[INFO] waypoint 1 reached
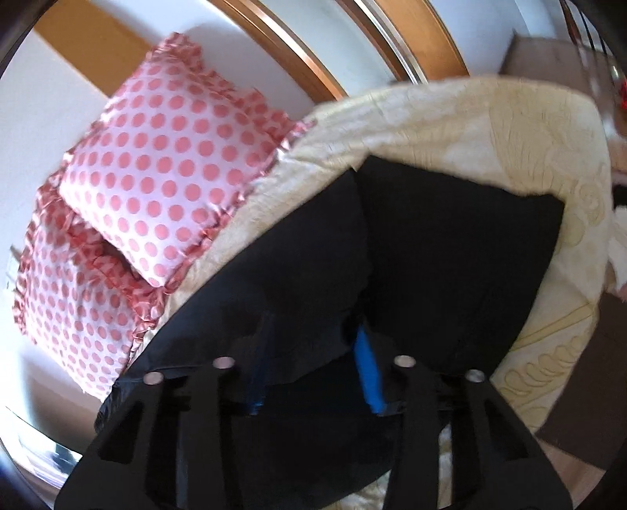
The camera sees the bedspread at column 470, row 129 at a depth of 15.0 cm.
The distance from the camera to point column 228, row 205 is 39.3 cm.
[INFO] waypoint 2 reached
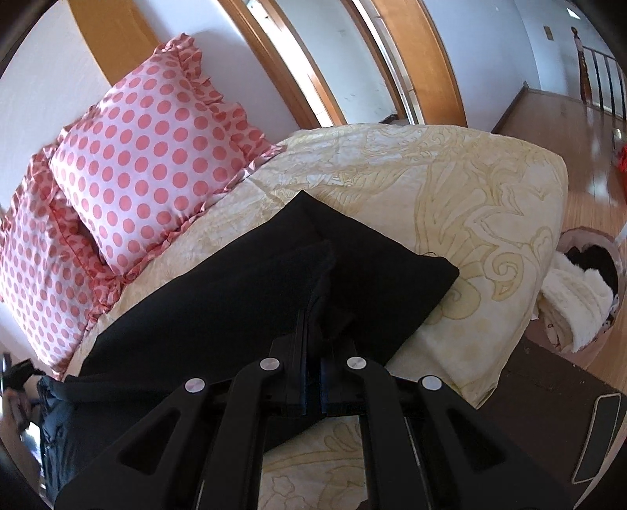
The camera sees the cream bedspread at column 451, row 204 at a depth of 14.1 cm.
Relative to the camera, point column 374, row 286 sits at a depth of 12.3 cm.
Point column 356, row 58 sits 188.0 cm from the camera.
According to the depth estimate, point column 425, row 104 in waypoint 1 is 20.9 cm from the camera.
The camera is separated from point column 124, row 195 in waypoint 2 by 33.0 cm.
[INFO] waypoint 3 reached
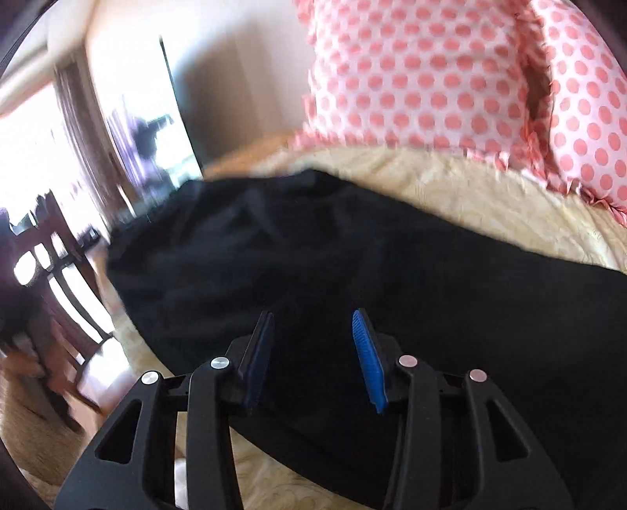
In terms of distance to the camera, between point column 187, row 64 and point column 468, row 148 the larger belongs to point column 187, row 64.
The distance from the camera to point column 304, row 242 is 21.2 cm.
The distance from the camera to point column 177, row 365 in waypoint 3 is 13.9 cm.
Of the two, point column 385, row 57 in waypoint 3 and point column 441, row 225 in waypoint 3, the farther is point column 385, row 57 in waypoint 3.
